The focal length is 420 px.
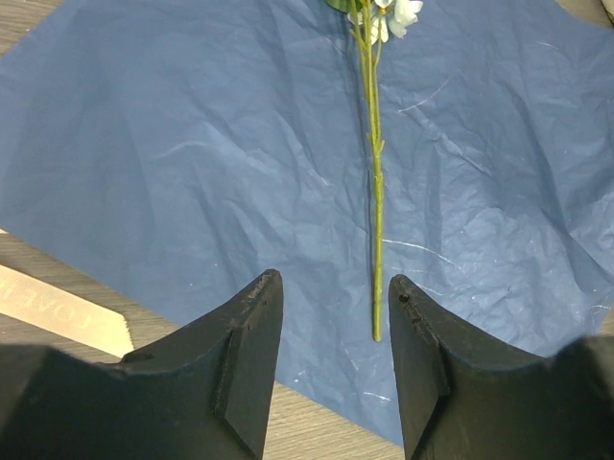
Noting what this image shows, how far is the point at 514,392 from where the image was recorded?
45 millimetres

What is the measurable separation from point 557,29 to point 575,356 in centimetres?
58.4

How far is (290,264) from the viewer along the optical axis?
0.327m

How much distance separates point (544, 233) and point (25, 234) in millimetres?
434

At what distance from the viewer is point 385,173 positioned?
37.1 centimetres

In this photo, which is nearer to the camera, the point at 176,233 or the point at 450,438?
the point at 450,438

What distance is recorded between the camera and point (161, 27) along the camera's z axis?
31.1 centimetres

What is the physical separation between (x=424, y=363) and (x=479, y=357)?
0.53 inches

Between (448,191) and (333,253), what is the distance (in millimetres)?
138

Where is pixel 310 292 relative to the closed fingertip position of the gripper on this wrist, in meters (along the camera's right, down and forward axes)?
(-0.006, 0.031, 0.183)

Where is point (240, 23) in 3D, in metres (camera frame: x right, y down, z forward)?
(-0.052, -0.165, 0.335)

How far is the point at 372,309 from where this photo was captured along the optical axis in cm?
35.3

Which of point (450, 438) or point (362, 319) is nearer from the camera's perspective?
point (450, 438)

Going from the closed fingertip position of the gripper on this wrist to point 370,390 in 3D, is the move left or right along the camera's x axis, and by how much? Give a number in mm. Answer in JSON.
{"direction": "right", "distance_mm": 44}

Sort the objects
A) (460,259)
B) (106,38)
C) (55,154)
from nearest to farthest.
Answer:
(55,154)
(106,38)
(460,259)

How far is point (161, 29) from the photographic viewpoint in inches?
12.24

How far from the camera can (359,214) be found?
0.356 m

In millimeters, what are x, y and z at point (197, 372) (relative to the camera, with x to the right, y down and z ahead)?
(-17, 22, 64)

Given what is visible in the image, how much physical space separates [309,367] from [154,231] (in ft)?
0.503

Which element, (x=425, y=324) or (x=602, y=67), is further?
(x=602, y=67)

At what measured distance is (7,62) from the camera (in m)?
0.273

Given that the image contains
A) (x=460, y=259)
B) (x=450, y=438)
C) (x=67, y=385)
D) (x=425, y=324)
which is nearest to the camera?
(x=67, y=385)

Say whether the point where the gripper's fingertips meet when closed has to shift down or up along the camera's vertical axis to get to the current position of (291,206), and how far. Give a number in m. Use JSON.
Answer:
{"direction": "up", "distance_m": 0.037}

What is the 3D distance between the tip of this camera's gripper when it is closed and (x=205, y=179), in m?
0.187

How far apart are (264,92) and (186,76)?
5.9 cm

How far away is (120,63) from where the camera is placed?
0.297 meters

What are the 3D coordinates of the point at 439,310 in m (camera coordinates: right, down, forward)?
(0.033, 0.020, 0.101)
